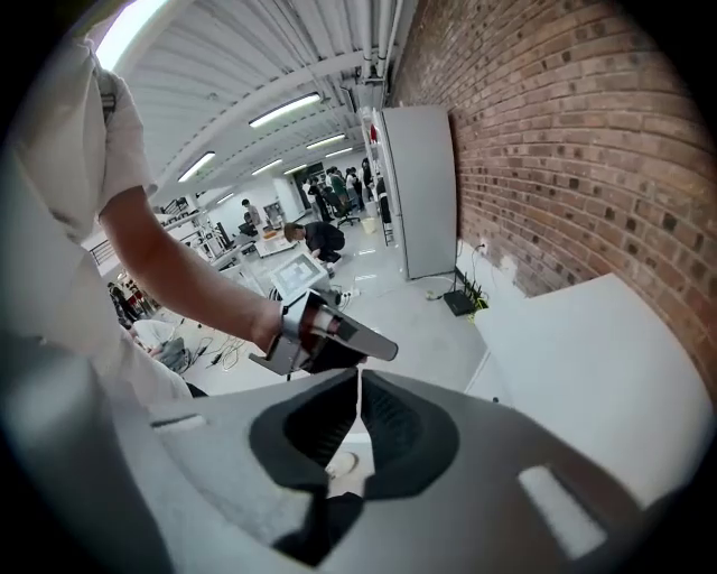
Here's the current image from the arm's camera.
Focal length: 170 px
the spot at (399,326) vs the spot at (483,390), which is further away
That's the spot at (399,326).

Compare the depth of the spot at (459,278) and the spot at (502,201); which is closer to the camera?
I'd say the spot at (502,201).

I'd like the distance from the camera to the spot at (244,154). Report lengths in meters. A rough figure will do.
3.7 metres, roughly.

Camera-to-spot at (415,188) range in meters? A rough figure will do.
It's about 1.2 metres away.

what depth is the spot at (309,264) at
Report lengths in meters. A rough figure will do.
About 0.2 metres.

